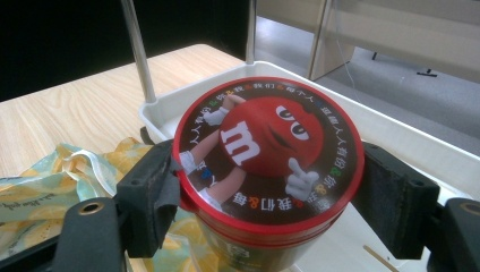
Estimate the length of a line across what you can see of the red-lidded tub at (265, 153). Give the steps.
Real span ≈ 6.3 cm
Edge pixels: (198, 100), (326, 229)
Apparent span = sqrt((326 - 198)^2 + (229 - 100)^2) = 182 px
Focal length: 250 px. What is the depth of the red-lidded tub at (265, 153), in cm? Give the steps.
Depth = focal length * real span / apparent span = 250 * 6.3 / 182 = 8.7 cm
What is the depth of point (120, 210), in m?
0.066
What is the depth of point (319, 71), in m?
1.681
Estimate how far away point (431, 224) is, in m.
0.066
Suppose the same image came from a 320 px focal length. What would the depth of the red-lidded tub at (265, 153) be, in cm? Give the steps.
Depth = focal length * real span / apparent span = 320 * 6.3 / 182 = 11.1 cm
